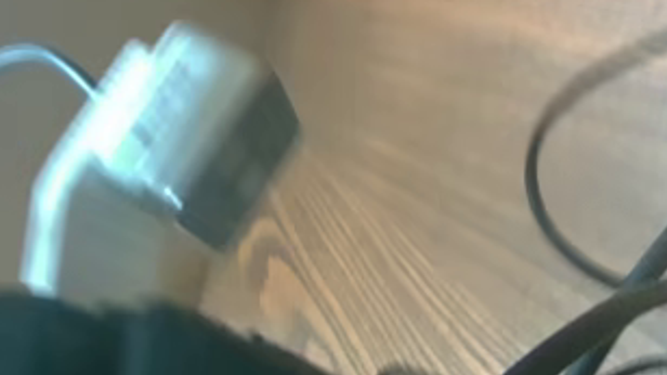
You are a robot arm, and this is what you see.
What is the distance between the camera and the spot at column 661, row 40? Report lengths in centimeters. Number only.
25.8
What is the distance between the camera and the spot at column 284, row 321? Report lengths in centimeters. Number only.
56.3
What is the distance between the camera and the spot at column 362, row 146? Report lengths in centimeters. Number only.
48.0
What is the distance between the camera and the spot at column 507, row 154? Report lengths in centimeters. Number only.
33.1
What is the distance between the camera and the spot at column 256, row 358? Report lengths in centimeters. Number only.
12.1
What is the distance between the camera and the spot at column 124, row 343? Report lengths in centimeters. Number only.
12.2
